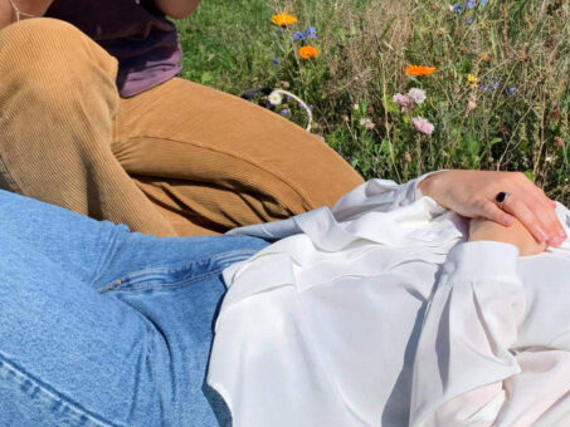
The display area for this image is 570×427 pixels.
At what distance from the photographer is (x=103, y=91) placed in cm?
229

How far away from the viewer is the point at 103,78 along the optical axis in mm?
2277

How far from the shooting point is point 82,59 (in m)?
2.20

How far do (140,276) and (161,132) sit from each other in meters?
0.78

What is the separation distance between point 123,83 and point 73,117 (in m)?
0.49

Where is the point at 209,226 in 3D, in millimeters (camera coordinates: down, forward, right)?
(34, 2682, -216)

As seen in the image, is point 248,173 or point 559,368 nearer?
point 559,368

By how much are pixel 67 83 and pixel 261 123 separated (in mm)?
645

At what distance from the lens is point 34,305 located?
1623 mm

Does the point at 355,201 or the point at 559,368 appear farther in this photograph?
the point at 355,201

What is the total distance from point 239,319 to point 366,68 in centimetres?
166

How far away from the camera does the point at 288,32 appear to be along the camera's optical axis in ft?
12.4

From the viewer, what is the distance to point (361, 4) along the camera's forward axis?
14.9 ft

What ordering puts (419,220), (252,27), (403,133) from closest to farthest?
(419,220) < (403,133) < (252,27)

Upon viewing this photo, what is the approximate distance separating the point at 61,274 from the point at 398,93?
1668 millimetres

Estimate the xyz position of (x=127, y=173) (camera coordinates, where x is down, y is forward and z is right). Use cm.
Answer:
(-11, 258, -44)

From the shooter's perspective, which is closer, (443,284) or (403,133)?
(443,284)

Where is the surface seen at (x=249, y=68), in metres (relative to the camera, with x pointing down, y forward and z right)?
(-0.64, 3.98, -0.16)

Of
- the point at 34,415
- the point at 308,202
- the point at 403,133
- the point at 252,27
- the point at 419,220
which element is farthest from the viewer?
the point at 252,27

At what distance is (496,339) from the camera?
1.60m

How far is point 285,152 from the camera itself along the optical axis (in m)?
2.57

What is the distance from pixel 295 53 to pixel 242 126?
1.07 metres

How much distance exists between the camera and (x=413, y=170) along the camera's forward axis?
115 inches
